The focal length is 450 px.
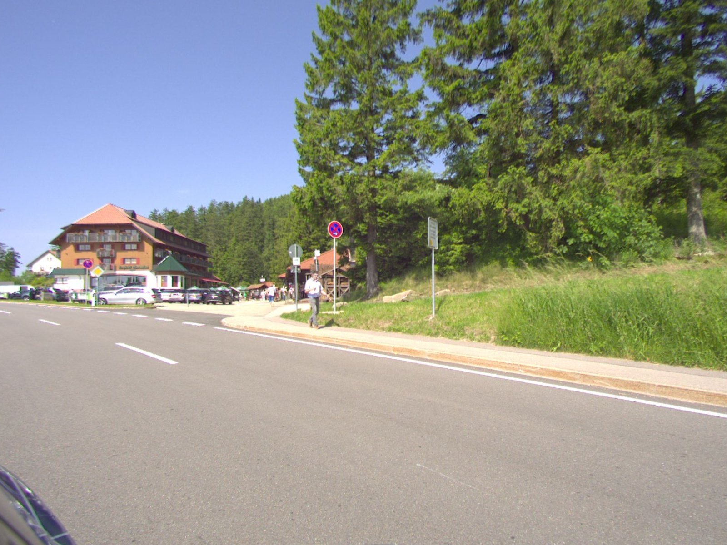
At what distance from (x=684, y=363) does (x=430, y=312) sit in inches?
258

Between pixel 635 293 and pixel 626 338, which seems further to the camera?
pixel 635 293

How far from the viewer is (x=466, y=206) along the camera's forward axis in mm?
17066

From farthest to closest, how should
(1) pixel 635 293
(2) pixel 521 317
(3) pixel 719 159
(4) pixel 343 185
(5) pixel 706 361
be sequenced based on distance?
1. (4) pixel 343 185
2. (3) pixel 719 159
3. (2) pixel 521 317
4. (1) pixel 635 293
5. (5) pixel 706 361

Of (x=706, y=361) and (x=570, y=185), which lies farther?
(x=570, y=185)

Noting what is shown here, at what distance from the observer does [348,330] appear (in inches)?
558

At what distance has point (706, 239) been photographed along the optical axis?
50.7 feet

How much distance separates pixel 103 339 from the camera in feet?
42.7

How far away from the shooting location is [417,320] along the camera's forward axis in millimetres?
12614

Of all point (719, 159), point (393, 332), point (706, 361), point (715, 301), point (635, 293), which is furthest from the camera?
point (719, 159)

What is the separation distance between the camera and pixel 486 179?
18576 mm

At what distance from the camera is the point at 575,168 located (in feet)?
52.1

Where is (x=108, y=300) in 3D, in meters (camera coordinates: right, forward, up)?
(-18.83, 34.41, -2.02)

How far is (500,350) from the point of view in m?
9.38

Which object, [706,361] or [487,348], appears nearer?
[706,361]

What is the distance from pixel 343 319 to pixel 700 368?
10076 millimetres

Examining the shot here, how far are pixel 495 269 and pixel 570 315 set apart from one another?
9.45 m

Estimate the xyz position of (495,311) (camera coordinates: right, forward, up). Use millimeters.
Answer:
(3643, 12268, -1029)

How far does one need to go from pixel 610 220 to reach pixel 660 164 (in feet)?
9.50

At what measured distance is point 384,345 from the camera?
9.78m

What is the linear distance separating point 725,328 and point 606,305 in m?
1.93

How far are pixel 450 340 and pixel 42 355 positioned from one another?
915 centimetres

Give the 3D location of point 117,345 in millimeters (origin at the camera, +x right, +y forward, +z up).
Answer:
(-6082, 11528, -1761)
